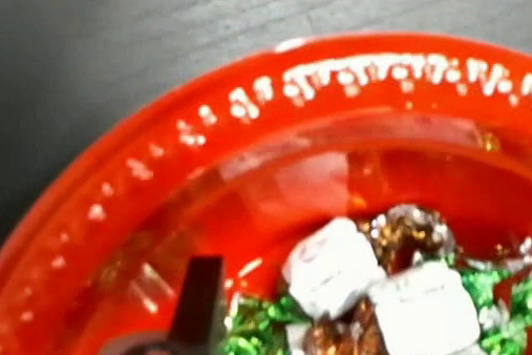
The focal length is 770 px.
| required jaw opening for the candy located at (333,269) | 22 millimetres |
